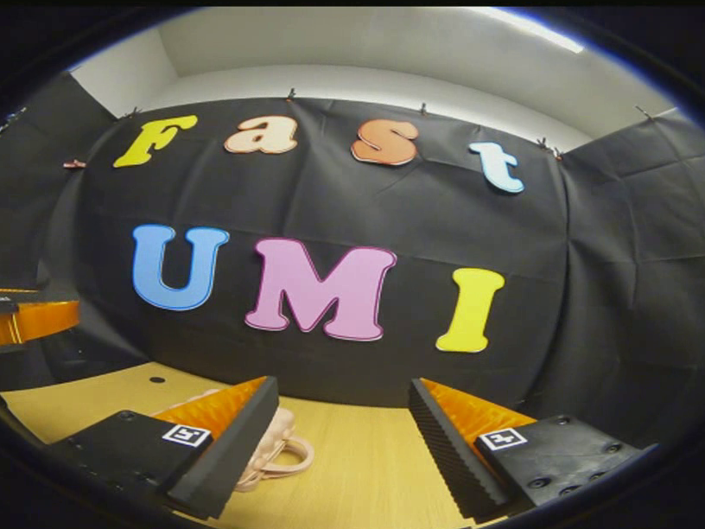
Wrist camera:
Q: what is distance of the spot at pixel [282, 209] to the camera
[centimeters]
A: 66.9 centimeters
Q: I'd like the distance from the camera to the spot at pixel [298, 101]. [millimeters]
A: 692 millimeters
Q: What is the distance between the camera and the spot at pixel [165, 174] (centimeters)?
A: 61.8 centimeters
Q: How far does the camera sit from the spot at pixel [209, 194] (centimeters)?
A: 66.8 centimeters
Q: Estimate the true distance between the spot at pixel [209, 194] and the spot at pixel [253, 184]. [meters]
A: 0.147 meters
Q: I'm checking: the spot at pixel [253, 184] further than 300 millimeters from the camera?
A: Yes
